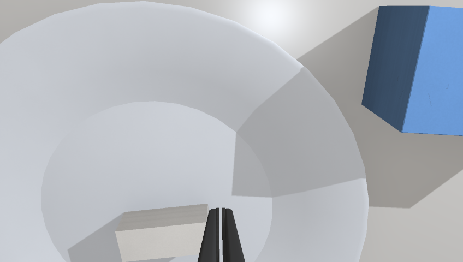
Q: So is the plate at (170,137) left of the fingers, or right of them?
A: left
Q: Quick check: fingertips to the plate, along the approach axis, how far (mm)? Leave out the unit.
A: 78
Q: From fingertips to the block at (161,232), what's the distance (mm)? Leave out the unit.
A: 81
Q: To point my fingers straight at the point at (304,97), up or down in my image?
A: up
